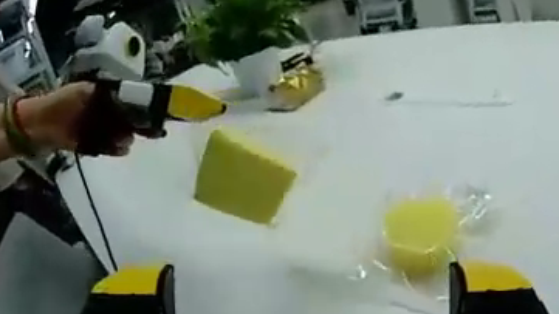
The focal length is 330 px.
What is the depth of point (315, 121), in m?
0.691
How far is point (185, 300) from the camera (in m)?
0.335
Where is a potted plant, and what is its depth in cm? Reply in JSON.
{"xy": [251, 20], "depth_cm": 86.9}
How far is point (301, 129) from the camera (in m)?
0.681
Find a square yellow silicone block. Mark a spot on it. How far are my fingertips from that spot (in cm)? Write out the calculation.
Where the fingertips would meet: at (337, 258), depth ≈ 12.8 cm
Square yellow silicone block: at (243, 180), depth ≈ 27.8 cm
Forward = object depth - fingertip depth = 27.8 - 12.8 = 15.0 cm
Right of the fingertips ≈ -6.9 cm
Down from the fingertips ≈ -0.8 cm
Distance = sqrt(forward^2 + right^2 + down^2) = sqrt(15.0^2 + (-6.9)^2 + (-0.8)^2) = 16.5 cm
